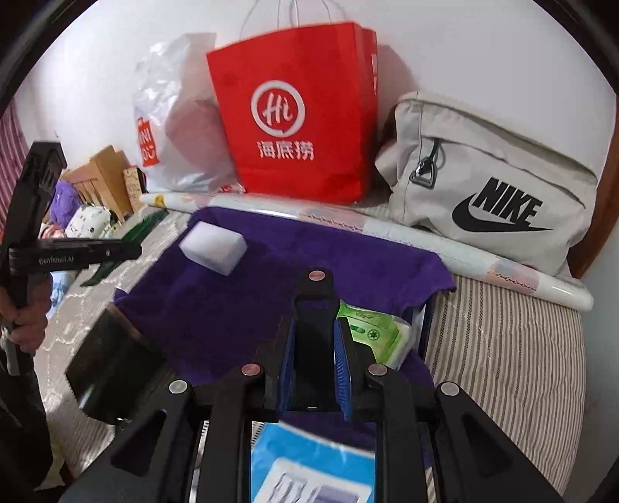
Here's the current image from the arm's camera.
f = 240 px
Input: How far is it from the rolled sheet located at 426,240 over to the blue wipes pack located at 310,464? No need to be exact. Reply in plain English.
Output: Between the rolled sheet and the blue wipes pack located at 310,464, the distance is 25 cm.
Input: Can the hand, opened 3.9 cm, get around the sponge?
Output: No.
Input: Which is at a greater distance from the camera, the blue wipes pack located at 310,464 or the rolled sheet? Reply in plain English.
Output: In this photo, of the blue wipes pack located at 310,464 and the rolled sheet, the more distant one is the rolled sheet.
